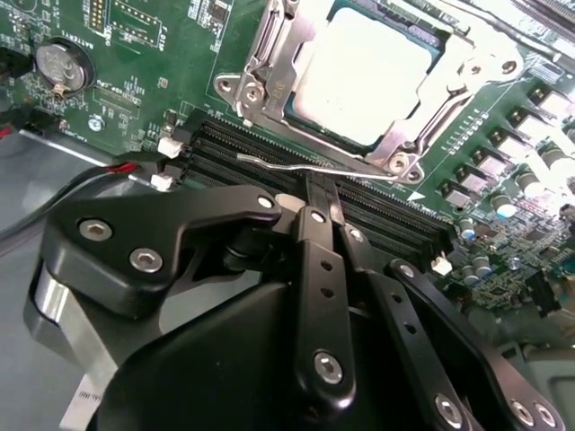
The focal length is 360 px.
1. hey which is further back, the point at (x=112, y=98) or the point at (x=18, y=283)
point at (x=112, y=98)
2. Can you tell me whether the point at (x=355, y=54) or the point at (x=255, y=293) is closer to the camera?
point at (x=255, y=293)
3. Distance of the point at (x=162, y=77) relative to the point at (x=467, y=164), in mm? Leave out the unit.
139
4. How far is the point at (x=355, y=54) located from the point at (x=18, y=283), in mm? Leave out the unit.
148
